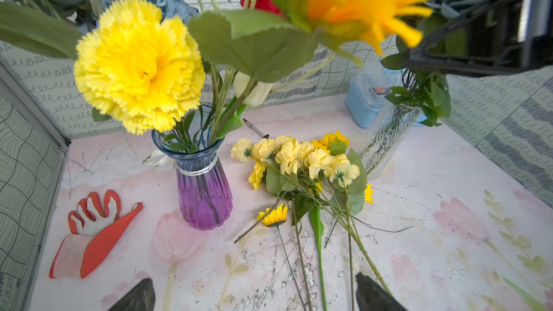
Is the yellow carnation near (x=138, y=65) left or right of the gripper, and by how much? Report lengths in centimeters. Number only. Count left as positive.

+7.4

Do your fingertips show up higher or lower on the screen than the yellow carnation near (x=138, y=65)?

lower

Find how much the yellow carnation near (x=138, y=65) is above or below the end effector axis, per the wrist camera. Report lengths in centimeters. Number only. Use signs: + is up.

+8.5

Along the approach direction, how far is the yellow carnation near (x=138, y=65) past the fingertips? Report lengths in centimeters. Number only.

8.2

